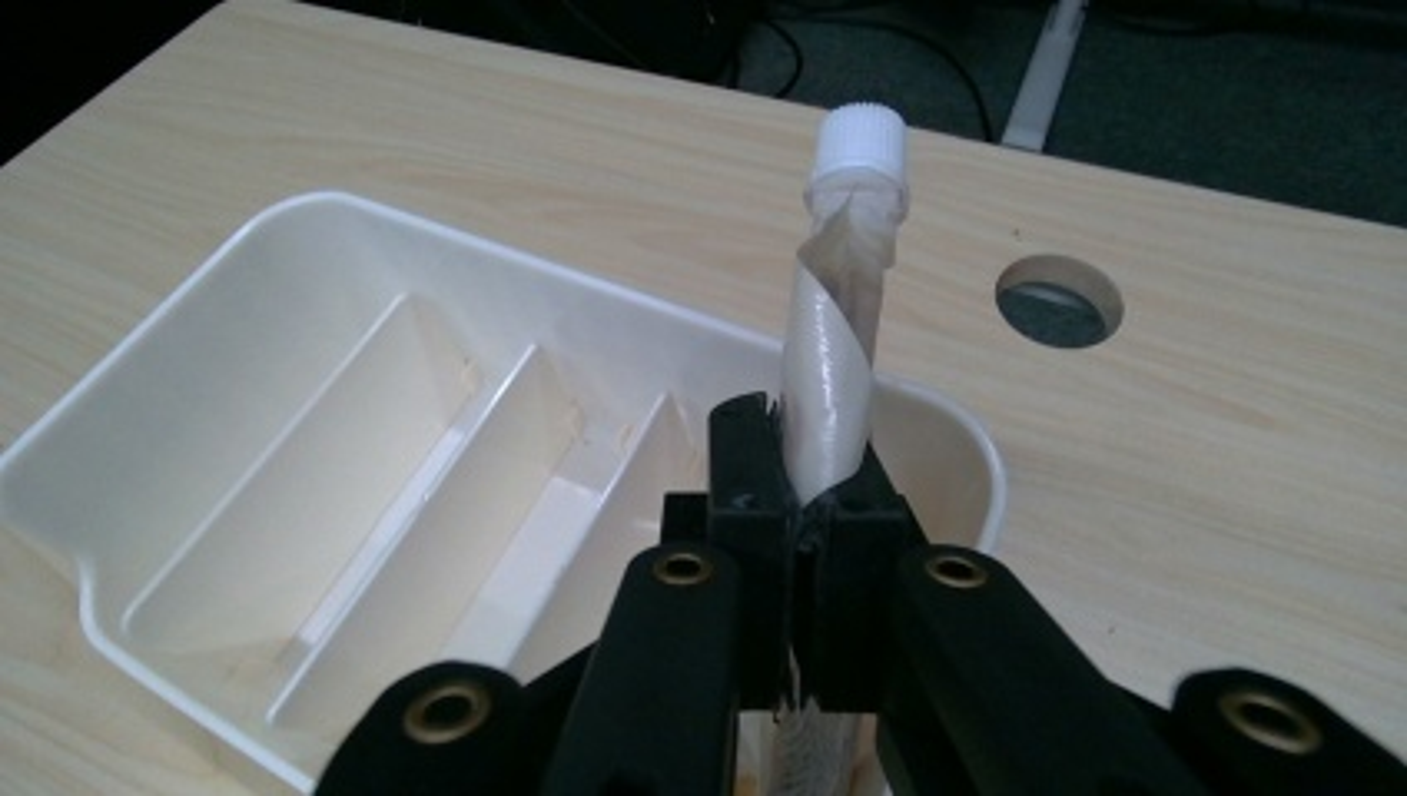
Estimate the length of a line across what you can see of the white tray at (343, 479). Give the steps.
Real size ≈ 16.0 cm
Edges: (150, 689), (578, 277)
Size in pixels = √((578 - 150)² + (689 - 277)²) = 594 px
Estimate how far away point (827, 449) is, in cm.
8.7
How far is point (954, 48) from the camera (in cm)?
135.8
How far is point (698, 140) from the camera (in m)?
0.362
